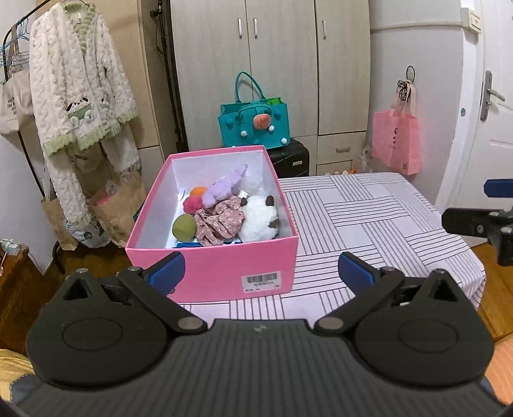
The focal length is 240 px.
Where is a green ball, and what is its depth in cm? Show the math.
Pixel: (183, 227)
Edge pixels: (184, 214), (184, 242)
Size in the image = 242 − 214 = 28 px
Physical size ≈ 4.6 cm
Depth = focal length × physical size ÷ size in the image = 240 × 4.6 ÷ 28 = 39.4 cm
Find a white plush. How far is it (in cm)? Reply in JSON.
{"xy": [259, 219], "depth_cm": 35.9}
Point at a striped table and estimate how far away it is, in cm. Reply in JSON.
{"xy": [369, 217], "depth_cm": 43.3}
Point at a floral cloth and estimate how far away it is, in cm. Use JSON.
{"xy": [219, 223], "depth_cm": 35.8}
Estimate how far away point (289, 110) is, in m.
1.136
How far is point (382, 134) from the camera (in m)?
1.042
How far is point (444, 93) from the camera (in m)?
0.650
